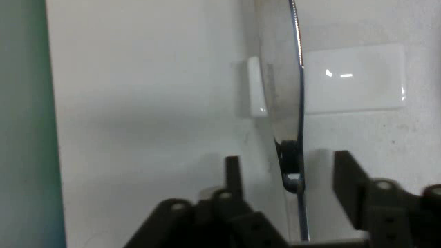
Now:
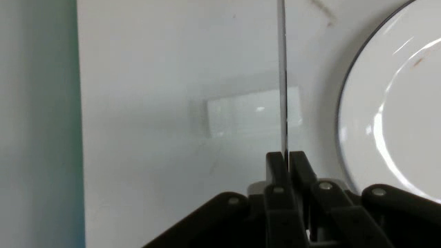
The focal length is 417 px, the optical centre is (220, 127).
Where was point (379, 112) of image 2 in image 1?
out of view
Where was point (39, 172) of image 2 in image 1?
out of view
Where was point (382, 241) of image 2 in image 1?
on the gripper
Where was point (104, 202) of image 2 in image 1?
[100, 224]
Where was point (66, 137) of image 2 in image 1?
[33, 130]
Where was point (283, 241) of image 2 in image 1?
on the gripper
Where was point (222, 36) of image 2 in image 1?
out of view
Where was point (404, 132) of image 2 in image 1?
out of view
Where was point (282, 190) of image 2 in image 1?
on the gripper
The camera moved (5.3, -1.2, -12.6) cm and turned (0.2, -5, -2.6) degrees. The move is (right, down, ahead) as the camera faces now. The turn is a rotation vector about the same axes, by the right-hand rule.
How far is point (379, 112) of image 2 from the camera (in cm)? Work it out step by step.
Match in image 1: out of view, so can't triangulate
Depth by eye ≈ 29.9 cm
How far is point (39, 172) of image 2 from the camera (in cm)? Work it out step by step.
Match in image 1: out of view, so can't triangulate
Depth by eye ≈ 40.1 cm
